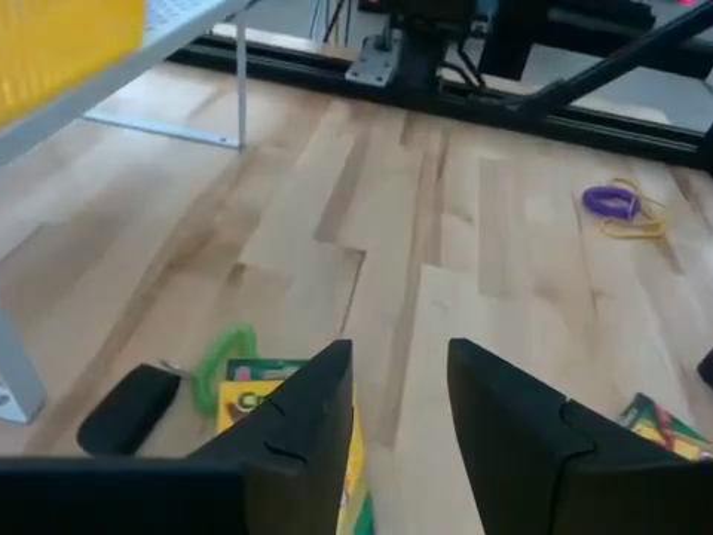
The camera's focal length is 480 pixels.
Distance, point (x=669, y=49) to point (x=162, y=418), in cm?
From point (x=669, y=49) to point (x=162, y=418) it is 57.7 centimeters.
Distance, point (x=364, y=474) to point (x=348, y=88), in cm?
From point (x=364, y=474) to point (x=348, y=88) it is 47.1 centimeters.
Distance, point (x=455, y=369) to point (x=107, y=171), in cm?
From point (x=455, y=369) to point (x=107, y=171) it is 39.8 centimeters.
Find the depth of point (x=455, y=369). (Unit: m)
From the lens, point (x=455, y=369) is about 0.101 meters away.
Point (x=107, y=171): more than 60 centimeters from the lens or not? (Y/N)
N
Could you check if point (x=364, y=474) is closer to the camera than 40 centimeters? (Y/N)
Y
